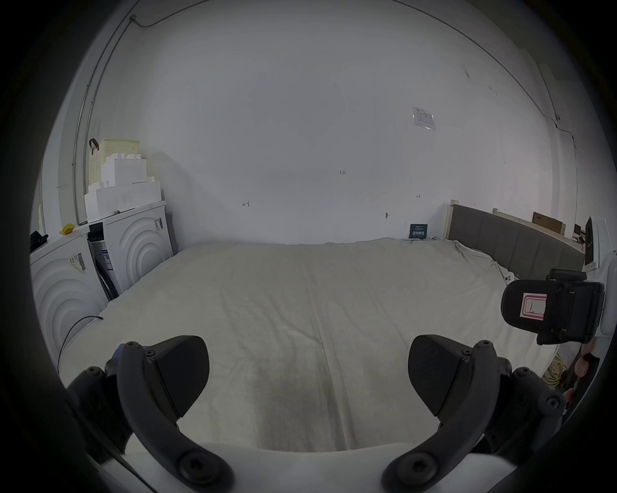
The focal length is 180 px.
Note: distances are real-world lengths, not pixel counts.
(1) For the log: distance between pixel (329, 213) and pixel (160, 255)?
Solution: About 119.4 cm.
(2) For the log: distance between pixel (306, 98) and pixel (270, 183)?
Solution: About 64.0 cm.
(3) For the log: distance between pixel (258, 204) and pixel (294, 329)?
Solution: About 91.6 cm.
